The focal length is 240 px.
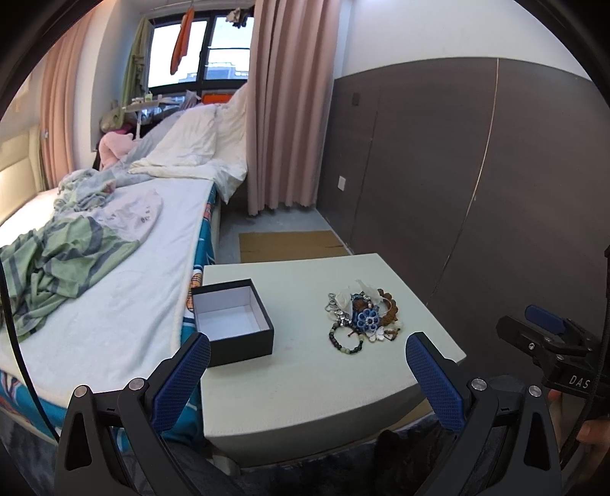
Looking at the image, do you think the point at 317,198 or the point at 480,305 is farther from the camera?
the point at 317,198

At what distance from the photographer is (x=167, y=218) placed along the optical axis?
2.198 feet

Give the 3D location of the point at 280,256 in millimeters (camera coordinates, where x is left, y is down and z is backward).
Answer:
(152, -54, -1384)

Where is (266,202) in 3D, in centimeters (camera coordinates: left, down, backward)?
(32.4, -50.6, -182.5)

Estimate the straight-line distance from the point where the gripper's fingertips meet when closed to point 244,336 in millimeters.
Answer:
181

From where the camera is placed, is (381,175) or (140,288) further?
(381,175)

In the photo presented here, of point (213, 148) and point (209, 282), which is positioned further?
point (213, 148)

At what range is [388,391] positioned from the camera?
0.948ft

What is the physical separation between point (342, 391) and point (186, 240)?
20.43 inches

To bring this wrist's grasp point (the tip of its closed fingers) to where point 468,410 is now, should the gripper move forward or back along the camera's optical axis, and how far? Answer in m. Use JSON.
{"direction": "back", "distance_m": 0.077}

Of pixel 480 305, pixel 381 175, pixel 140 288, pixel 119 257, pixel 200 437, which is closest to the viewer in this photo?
pixel 200 437

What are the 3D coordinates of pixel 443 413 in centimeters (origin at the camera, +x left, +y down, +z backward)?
(-5.1, 5.5, -6.4)

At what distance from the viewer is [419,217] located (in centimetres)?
89.5

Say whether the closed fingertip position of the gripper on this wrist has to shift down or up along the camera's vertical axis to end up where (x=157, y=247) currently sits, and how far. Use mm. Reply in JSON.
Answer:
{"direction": "up", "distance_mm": 80}

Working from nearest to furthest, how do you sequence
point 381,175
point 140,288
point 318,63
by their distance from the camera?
point 140,288 < point 381,175 < point 318,63

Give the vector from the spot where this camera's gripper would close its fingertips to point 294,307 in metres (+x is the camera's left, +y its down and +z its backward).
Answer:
(0.022, 0.042, -0.292)

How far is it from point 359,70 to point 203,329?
1.773 m

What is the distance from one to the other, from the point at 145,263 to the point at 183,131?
4.582ft

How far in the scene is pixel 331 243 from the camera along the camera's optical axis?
1.574 meters

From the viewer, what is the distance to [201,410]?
243 mm

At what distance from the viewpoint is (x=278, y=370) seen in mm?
308

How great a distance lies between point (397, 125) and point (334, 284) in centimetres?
92.6

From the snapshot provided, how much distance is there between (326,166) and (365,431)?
1779 millimetres

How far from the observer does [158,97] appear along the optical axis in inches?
51.61

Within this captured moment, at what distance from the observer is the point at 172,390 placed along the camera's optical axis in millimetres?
68

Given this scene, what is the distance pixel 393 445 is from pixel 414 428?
140 mm

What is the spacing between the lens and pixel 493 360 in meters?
0.542
